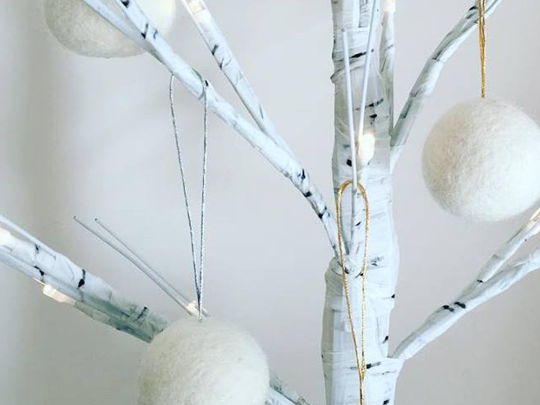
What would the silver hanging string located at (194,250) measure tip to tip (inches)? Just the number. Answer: 3.7
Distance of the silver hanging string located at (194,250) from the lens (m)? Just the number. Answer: 0.472
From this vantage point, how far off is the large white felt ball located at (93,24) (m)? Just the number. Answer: 0.445
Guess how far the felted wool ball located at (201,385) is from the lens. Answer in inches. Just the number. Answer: 16.7
